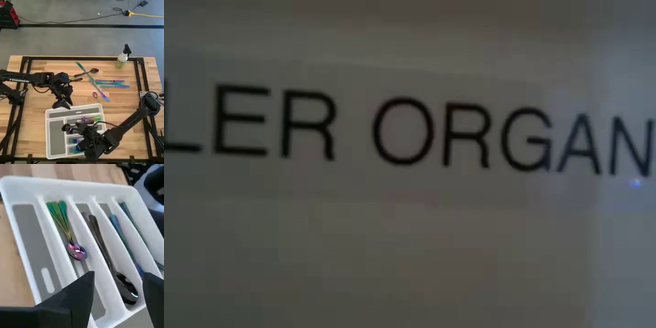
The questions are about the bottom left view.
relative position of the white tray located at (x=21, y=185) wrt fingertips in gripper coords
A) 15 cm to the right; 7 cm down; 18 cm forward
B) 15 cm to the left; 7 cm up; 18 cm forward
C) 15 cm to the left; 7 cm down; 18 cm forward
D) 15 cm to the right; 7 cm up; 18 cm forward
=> B)
